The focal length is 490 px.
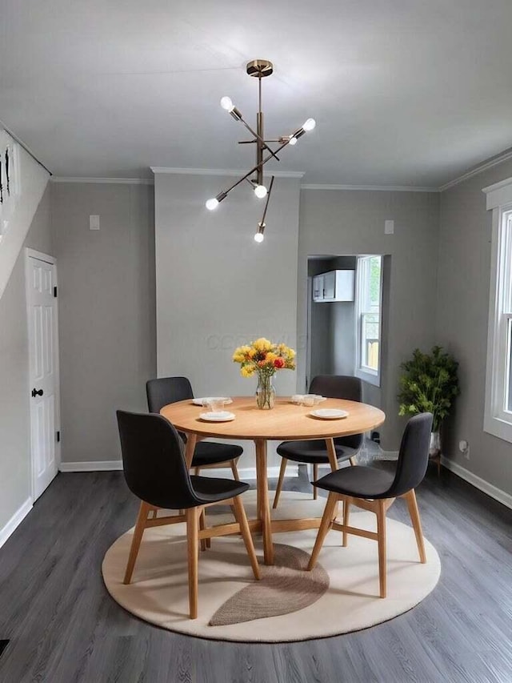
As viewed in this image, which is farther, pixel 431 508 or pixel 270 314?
pixel 270 314

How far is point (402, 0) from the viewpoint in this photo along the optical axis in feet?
5.85

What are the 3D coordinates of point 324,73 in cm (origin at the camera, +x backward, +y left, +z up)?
(-234, -33, 129)

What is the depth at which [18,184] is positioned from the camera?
3346 mm

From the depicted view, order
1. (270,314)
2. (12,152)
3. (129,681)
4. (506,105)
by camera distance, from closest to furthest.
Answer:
(129,681) → (506,105) → (12,152) → (270,314)

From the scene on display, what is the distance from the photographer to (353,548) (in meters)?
2.90

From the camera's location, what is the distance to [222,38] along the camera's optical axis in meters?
2.03

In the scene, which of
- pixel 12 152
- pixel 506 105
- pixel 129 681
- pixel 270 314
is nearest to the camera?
pixel 129 681

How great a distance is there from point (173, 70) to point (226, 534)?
228 centimetres

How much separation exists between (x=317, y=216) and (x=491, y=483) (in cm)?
265

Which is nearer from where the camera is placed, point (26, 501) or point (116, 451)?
point (26, 501)

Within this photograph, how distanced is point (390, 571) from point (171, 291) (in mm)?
2592

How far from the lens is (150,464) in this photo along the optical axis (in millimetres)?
2225

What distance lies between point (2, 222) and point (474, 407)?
376cm

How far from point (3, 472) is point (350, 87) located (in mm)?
2988

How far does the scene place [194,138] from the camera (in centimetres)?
325

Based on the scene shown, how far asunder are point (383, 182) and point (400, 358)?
1606 mm

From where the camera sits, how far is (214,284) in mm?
4074

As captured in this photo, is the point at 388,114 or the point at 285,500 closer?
the point at 388,114

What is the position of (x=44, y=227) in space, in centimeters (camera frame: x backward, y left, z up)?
(-394, 171, 92)

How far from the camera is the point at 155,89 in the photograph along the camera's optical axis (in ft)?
8.16

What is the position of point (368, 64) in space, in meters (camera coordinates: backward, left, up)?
(-2.26, -0.52, 1.28)

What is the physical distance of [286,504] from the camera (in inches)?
139
